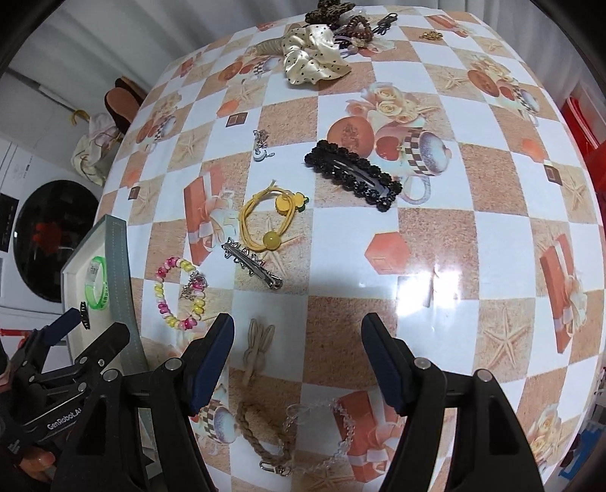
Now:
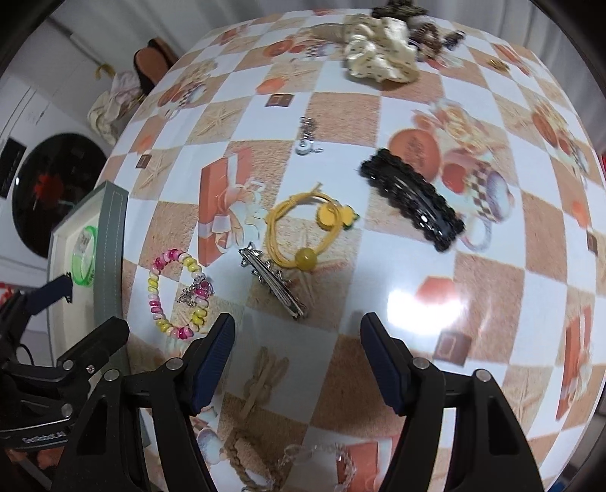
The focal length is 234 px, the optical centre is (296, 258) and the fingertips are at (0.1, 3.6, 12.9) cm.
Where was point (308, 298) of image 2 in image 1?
[280, 272]
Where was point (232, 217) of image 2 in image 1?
[213, 222]
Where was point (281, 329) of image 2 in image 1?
[263, 301]
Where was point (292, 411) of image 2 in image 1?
[285, 372]
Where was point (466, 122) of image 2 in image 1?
[397, 98]
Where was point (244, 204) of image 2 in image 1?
[221, 209]
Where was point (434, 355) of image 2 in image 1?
[396, 300]
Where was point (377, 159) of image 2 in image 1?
[317, 150]
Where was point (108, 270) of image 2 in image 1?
[120, 289]
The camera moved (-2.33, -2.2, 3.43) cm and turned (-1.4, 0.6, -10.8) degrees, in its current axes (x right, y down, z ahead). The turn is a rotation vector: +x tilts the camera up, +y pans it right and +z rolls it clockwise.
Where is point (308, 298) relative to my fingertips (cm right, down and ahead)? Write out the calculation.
In image 1: (280, 272)
Lens distortion: small
Without the rotation = (280, 272) rotated by (1.4, -0.6, 10.8) degrees = (276, 263)
Disparity in y = 263 - 298 = -35 px
Pixels from centre = 263 - 258 = 5 px
Depth = (focal length × move down - pixels from centre × move ahead) / disparity = (234 × (-2.2) - 5 × 3.43) / (-35) = (-514.8 - 17.15) / (-35) = -531.95 / (-35) = 15.2 cm
Right of the camera = (x - centre x) × depth / focal length = (308 - 296) × 15.2 / 234 = 0.8 cm
Down from the camera = (y - centre y) × depth / focal length = (298 - 258) × 15.2 / 234 = 2.6 cm
Offset = (right, down, depth) - fingertips = (0.8, 2.6, 15.2) - (0.1, 3.6, 12.9) = (0.7, -1.0, 2.3) cm
Between the fingers? no
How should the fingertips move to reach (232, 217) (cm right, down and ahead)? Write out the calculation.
In image 1: (213, 222)
Lens distortion: too large to triangulate
Estimated depth ≈ 17.1 cm
Right of the camera ≈ -4.9 cm
Down from the camera ≈ -3.1 cm
Offset = (right, down, depth) - fingertips = (-4.9, -3.1, 17.1) - (0.1, 3.6, 12.9) = (-5.0, -6.7, 4.2) cm
Between the fingers? no
